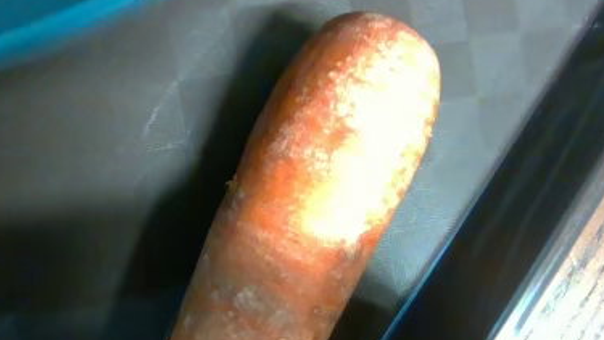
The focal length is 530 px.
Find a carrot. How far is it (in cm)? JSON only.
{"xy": [339, 140], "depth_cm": 7.9}
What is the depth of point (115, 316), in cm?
10.1
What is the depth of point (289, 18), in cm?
10.5
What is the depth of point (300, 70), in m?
0.084
